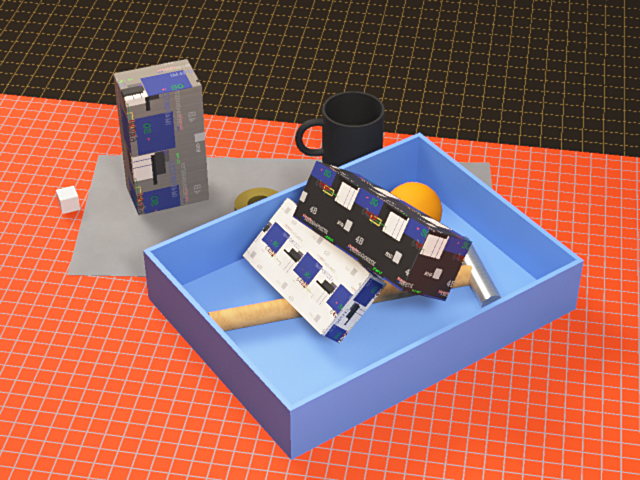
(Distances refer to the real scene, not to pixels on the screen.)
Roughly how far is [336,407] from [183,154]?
0.433 metres

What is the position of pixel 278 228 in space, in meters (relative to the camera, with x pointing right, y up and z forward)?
(-0.049, 0.013, 1.592)

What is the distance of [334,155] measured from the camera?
5.773ft

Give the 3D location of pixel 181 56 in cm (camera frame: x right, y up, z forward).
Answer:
(-36.6, 48.6, 359.9)

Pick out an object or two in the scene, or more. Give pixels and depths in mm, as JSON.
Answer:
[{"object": "box", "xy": [162, 136], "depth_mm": 1653}, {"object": "block", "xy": [68, 199], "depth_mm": 1708}]

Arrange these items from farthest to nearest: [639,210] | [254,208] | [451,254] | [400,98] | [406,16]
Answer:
1. [406,16]
2. [400,98]
3. [639,210]
4. [254,208]
5. [451,254]

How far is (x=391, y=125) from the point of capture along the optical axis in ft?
11.029

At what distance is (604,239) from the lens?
1.683 metres

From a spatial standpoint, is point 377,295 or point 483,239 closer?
point 377,295

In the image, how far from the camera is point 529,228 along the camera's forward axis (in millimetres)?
1593

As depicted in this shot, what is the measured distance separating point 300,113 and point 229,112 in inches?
7.00

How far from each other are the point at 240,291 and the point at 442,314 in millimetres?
239

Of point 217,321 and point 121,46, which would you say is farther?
point 121,46

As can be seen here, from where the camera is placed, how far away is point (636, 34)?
12.089 ft

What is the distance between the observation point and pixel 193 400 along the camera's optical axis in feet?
4.843

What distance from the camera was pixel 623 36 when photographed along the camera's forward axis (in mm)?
3677

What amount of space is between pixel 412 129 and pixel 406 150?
5.385 ft

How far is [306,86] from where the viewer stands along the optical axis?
349.2 centimetres
